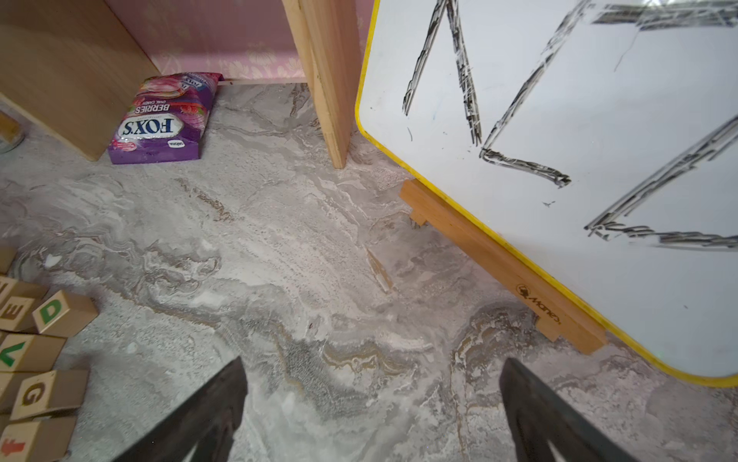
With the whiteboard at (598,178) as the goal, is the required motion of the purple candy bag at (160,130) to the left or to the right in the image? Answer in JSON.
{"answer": "right"}
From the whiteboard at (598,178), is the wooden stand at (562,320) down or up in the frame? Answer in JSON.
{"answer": "down"}
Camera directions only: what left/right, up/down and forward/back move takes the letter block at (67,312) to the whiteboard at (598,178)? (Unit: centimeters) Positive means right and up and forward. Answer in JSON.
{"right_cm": 44.7, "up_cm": 10.8, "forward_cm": -9.0}
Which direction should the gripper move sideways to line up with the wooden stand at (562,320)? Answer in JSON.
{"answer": "right"}
